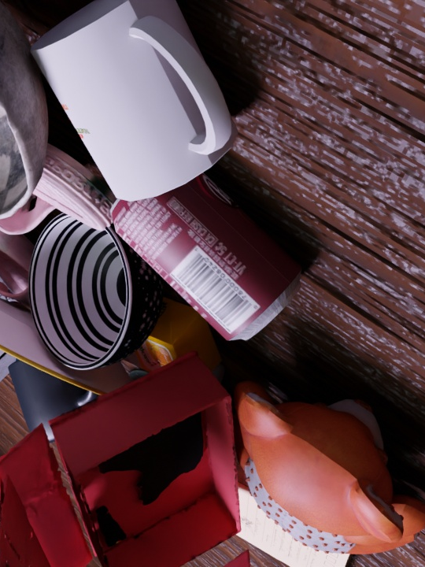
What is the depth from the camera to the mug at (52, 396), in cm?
79.1
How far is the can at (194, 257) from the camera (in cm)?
44.2
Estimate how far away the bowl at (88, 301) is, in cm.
56.1
